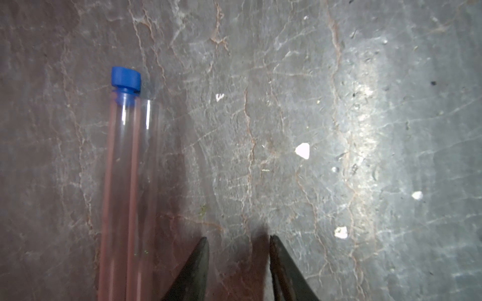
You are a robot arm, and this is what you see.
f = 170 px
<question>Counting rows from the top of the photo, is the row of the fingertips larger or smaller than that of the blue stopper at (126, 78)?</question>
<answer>Larger</answer>
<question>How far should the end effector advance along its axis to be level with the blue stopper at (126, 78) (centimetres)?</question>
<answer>Approximately 4.2 centimetres</answer>
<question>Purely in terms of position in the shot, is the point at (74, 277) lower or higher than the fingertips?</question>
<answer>Lower</answer>
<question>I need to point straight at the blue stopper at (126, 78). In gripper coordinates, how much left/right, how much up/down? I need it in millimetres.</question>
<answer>Left by 66 millimetres, up by 78 millimetres</answer>
